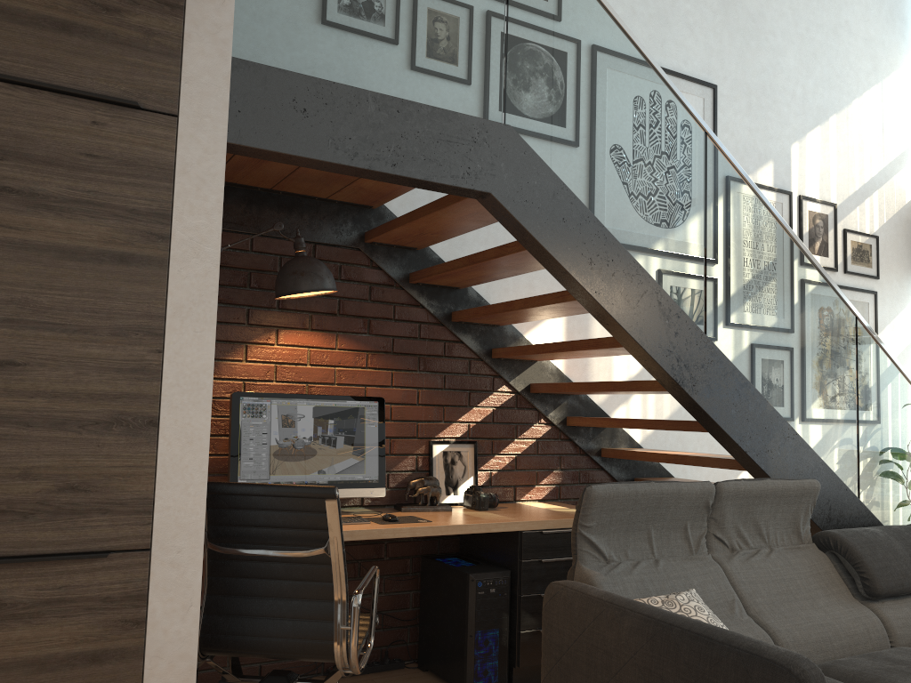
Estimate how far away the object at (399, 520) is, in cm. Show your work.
Edges: (368, 520), (426, 519)
Actual span ~ 25.1 cm
Apparent span = sqrt((426 - 368)**2 + (520 - 519)**2) = 58 px
Focal length ~ 790 px
Depth = focal length * actual span / apparent span = 790 * 25.1 / 58 = 341.9 cm
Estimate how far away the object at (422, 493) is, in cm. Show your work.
Edges: (394, 505), (450, 505)
Actual span ~ 27.0 cm
Apparent span = 450 - 394 = 56 px
Depth = focal length * actual span / apparent span = 790 * 27.0 / 56 = 380.9 cm
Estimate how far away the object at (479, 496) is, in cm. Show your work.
Edges: (463, 497), (498, 497)
Actual span ~ 17.1 cm
Apparent span = 498 - 463 = 35 px
Depth = focal length * actual span / apparent span = 790 * 17.1 / 35 = 386.0 cm
